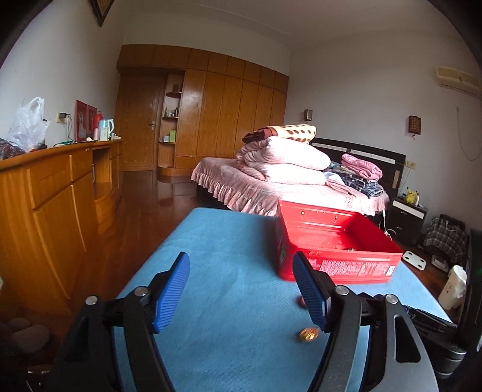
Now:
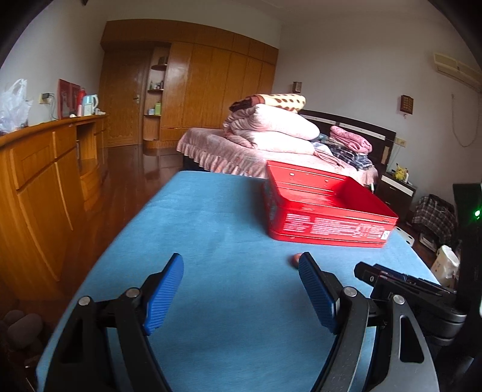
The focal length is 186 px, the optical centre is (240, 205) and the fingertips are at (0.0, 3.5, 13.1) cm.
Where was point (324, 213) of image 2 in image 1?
[331, 256]
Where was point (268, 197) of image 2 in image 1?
[278, 239]
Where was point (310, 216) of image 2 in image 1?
[317, 259]
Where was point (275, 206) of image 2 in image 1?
[284, 250]
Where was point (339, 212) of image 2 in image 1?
[344, 254]
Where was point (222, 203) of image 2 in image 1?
[235, 244]
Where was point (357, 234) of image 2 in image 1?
[362, 272]
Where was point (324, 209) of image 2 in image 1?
[330, 253]
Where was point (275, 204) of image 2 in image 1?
[285, 248]
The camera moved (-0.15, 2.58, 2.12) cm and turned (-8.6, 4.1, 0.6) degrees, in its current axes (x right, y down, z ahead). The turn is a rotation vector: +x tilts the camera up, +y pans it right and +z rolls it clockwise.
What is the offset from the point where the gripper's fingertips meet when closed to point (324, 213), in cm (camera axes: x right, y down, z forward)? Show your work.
Match in image 1: (331, 256)
Lens distortion: too large to triangulate
Depth: about 24.6 cm
Right of the camera: about 12.0 cm
Down from the camera: about 1.1 cm
Offset = (right, down, depth) - fingertips = (12.0, 1.1, 24.6) - (0.0, 3.5, 13.1) = (12.0, -2.4, 11.5) cm
Between the fingers? no
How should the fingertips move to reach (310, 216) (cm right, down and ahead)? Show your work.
Match in image 1: (317, 259)
Lens distortion: too large to triangulate
Depth: about 25.0 cm
Right of the camera: about 9.9 cm
Down from the camera: about 1.6 cm
Offset = (right, down, depth) - fingertips = (9.9, 1.6, 25.0) - (0.0, 3.5, 13.1) = (9.9, -1.9, 11.9) cm
Between the fingers? no
